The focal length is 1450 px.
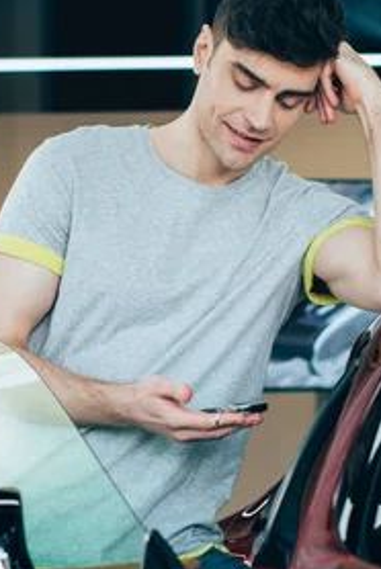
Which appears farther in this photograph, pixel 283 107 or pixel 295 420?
pixel 295 420

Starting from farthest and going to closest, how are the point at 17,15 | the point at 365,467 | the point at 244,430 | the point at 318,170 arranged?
the point at 318,170 → the point at 17,15 → the point at 244,430 → the point at 365,467

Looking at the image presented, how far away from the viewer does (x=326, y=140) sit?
744 centimetres

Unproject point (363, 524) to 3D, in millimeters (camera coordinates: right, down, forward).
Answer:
(151, 209, 1251)

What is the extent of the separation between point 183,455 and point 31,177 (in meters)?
0.42

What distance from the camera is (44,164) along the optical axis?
1872 millimetres

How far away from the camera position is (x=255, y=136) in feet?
6.07

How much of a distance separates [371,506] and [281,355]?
5.99 metres

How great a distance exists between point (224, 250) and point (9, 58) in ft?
16.0

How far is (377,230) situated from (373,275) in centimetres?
6

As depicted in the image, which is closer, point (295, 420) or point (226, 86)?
point (226, 86)

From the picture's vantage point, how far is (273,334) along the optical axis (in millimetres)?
1851

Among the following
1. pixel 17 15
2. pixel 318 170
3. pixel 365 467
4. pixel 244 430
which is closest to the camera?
pixel 365 467

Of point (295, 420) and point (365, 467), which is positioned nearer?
point (365, 467)

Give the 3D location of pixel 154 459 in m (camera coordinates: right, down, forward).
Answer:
(-0.04, 0.21, 1.71)

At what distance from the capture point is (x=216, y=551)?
164cm

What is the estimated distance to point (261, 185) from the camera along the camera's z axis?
1.94m

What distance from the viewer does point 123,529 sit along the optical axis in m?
1.21

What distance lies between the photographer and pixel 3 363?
126cm

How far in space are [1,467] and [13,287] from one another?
1.83 feet

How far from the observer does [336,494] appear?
1.31m

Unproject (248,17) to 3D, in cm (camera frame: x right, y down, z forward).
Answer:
(7, -33, 185)

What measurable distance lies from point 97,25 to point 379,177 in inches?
174
